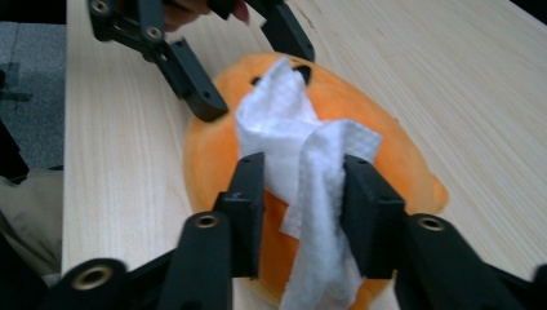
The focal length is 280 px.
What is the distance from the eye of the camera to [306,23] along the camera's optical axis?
336 millimetres

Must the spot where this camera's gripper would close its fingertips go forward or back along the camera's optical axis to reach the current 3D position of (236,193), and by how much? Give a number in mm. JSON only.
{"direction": "back", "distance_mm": 42}

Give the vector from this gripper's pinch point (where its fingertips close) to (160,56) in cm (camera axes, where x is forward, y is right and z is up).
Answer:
(2.0, -6.2, 5.3)

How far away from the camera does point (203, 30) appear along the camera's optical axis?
307mm

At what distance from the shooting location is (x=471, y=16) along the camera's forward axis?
39.0cm

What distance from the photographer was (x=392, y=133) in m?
0.118

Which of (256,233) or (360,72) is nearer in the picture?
(256,233)

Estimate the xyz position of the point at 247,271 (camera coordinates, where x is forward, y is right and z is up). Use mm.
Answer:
(70, -7, -29)

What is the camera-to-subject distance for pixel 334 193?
86mm

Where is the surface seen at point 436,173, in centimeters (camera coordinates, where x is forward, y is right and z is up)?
(23.1, 13.5, -1.6)

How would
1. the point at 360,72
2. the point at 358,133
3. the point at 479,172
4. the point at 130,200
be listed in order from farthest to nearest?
the point at 360,72 > the point at 479,172 > the point at 130,200 > the point at 358,133

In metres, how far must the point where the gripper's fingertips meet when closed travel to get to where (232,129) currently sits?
0.038

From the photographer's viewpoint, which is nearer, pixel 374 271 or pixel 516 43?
pixel 374 271

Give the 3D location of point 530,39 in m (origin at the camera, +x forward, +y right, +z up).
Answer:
(0.370, 0.341, 0.153)

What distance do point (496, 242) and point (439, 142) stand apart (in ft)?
0.294

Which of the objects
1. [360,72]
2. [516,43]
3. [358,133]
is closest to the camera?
[358,133]

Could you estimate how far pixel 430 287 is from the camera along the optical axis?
0.169ft

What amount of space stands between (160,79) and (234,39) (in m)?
0.094

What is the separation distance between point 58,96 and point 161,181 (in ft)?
4.023

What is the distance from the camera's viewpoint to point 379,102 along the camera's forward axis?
272 millimetres

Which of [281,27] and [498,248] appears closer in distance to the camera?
[281,27]

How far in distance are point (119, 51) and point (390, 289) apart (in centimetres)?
31.0

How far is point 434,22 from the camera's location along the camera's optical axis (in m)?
0.370

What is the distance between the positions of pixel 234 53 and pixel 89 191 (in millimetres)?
185

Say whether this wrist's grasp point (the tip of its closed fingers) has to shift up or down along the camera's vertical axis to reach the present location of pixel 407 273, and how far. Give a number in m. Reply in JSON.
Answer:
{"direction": "down", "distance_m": 0.021}

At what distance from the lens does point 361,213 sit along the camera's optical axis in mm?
74

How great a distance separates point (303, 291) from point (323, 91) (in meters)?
0.098
